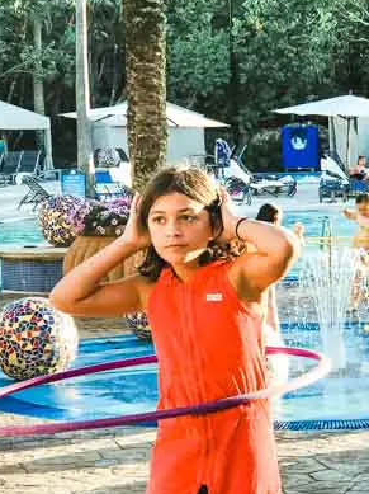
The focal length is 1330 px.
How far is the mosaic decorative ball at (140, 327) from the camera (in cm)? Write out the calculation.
Endpoints: (135, 311), (147, 343)
Actual span ≈ 33.4 cm
Apparent span = √((147 - 135)² + (343 - 311)²) = 34 px
Distance from the camera = focal length · actual span / apparent span = 1330 · 33.4 / 34 = 1306.5 cm
